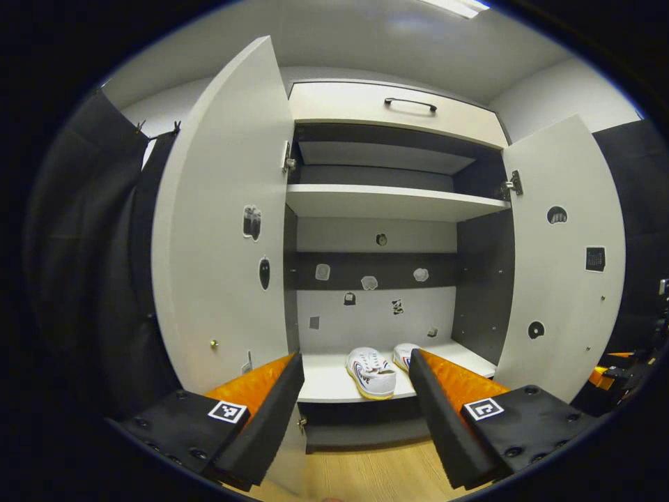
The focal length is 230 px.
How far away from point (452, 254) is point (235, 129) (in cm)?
71.2

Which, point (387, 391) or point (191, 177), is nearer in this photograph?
point (191, 177)

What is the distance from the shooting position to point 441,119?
0.366 metres

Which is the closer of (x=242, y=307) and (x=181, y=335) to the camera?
(x=181, y=335)

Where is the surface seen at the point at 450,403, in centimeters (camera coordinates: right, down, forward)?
(5.1, 8.0, 6.9)

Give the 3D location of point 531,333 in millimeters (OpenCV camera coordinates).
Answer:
(395, 193, 289)

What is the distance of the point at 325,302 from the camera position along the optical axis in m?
0.646

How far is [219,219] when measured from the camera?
150 mm

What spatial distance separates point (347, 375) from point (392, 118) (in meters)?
0.666

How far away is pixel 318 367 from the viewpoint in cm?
51.4

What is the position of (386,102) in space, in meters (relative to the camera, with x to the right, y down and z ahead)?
(0.101, -0.360, 0.364)

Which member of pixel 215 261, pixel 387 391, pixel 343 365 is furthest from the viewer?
pixel 343 365

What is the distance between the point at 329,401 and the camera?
368 millimetres

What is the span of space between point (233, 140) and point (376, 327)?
0.656 m

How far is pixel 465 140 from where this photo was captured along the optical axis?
37.7cm

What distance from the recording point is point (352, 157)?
0.559 m

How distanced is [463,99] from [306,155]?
464mm

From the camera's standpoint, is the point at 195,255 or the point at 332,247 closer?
the point at 195,255

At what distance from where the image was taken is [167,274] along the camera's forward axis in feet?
0.302

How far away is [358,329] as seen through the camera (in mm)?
645

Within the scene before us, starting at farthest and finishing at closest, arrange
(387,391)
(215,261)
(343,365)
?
(343,365), (387,391), (215,261)

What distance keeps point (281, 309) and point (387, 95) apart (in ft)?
1.744

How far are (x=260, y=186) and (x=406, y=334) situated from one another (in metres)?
0.647
